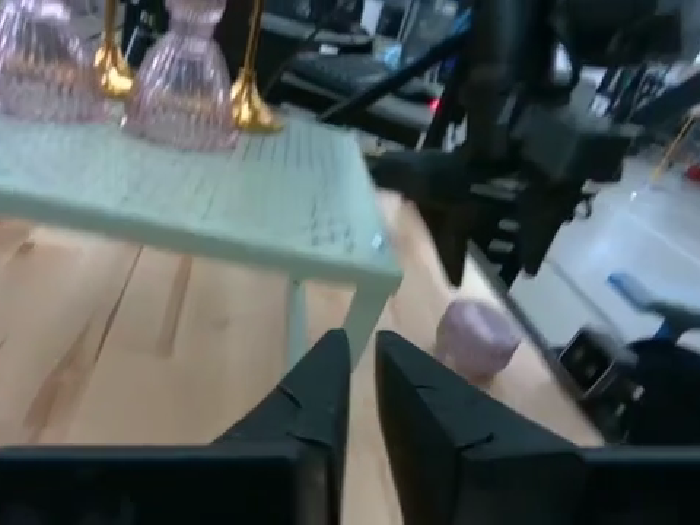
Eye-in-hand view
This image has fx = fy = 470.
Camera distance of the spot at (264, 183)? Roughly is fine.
10 inches

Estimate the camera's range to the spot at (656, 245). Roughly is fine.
134 inches

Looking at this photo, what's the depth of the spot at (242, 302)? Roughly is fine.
15 inches

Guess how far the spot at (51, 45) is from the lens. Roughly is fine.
9 inches

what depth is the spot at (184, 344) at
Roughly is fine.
13 inches

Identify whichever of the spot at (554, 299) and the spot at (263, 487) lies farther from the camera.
The spot at (554, 299)

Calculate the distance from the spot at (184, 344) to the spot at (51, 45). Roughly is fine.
8 inches

